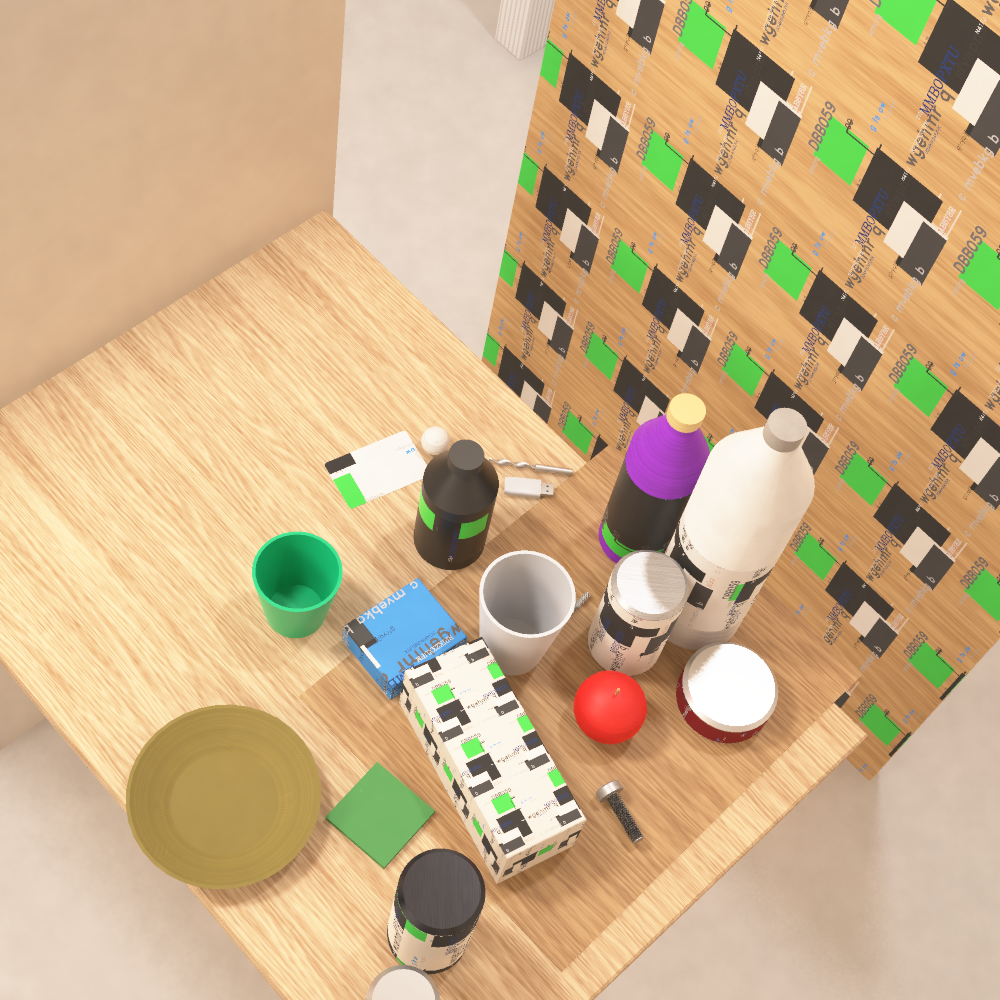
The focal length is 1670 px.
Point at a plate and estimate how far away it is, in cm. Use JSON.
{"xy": [223, 796], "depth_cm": 137.1}
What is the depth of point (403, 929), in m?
1.251
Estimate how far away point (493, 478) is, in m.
1.428
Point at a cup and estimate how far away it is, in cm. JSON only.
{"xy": [523, 608], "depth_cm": 146.9}
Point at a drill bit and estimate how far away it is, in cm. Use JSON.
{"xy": [534, 466], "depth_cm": 156.3}
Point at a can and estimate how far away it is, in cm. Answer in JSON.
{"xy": [435, 910], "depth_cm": 122.7}
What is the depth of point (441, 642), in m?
1.435
